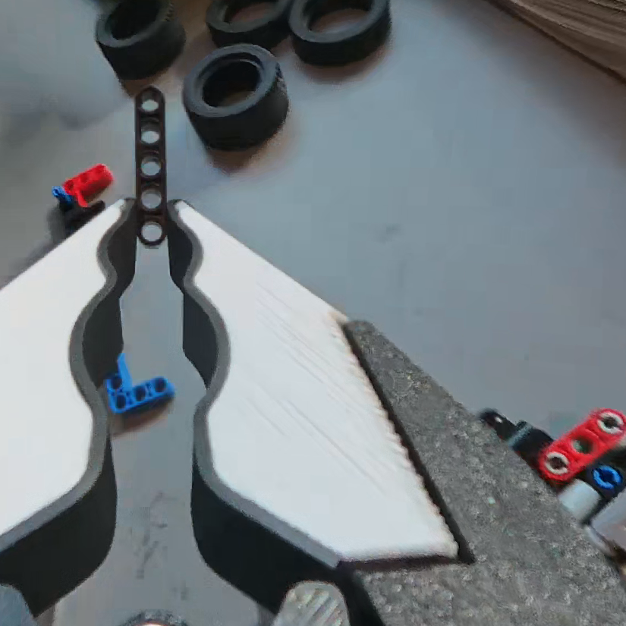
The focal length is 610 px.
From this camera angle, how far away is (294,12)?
0.891ft

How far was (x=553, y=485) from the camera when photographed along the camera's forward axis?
17.2 centimetres

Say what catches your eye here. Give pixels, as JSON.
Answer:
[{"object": "black beam", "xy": [150, 164]}]

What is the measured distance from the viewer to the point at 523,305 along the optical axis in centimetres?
21.8

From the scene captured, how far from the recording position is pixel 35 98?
1.000ft

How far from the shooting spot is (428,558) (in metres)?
0.071
